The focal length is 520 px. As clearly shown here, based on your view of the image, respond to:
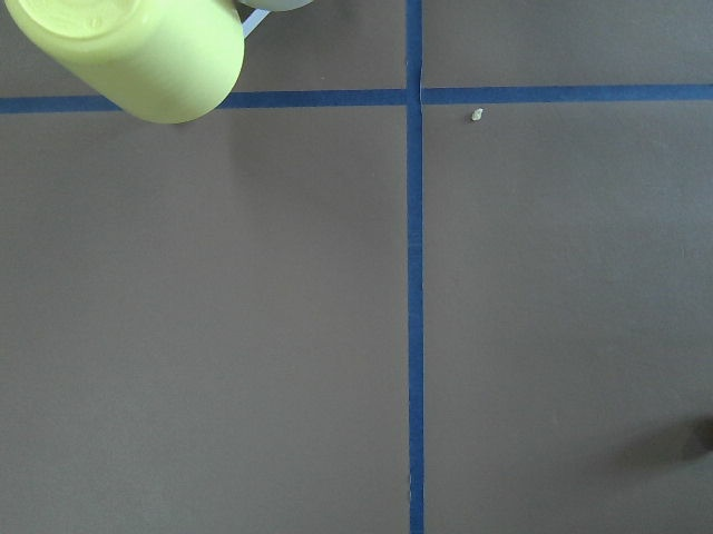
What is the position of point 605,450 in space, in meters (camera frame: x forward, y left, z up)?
(0.347, -0.167, -0.121)

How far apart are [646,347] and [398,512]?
199mm

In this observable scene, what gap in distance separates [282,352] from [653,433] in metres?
0.25

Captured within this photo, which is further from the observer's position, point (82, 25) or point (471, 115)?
point (471, 115)

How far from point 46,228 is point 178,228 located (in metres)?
0.09

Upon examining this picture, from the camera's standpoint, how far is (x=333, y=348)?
0.34 metres

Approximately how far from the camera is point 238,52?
0.24 m

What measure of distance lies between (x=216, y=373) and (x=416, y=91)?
222mm

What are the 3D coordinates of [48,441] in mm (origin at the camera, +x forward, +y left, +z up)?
(349, 208, -116)

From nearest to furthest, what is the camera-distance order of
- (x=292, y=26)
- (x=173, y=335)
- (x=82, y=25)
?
(x=82, y=25) < (x=292, y=26) < (x=173, y=335)

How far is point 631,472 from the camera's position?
0.35m

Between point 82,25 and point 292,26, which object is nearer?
point 82,25

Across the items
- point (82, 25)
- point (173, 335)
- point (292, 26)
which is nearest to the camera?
point (82, 25)

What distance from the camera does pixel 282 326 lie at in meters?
0.34

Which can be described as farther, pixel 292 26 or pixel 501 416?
pixel 501 416

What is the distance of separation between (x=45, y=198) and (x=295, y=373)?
0.20 m

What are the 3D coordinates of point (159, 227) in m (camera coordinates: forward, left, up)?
(0.333, 0.126, 0.027)

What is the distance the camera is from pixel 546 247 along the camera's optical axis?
0.33m

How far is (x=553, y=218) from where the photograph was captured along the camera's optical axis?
0.33 meters

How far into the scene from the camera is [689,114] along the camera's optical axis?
1.060 feet

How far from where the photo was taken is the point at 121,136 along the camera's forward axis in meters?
0.33

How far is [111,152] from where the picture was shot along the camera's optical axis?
32.8 cm

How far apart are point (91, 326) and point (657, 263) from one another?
0.37 metres
